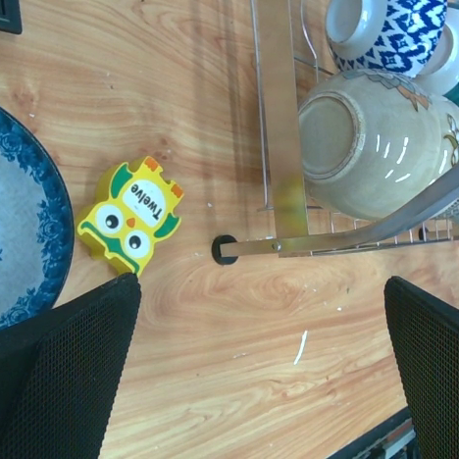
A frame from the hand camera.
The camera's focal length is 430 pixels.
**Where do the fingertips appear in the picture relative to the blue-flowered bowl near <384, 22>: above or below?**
below

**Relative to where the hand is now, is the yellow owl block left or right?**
left

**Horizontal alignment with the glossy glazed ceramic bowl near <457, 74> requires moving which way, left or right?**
right

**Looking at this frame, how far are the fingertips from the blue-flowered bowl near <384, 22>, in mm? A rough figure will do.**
275

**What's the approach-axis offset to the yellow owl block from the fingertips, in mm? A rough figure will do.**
84

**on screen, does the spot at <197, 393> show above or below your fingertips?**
below

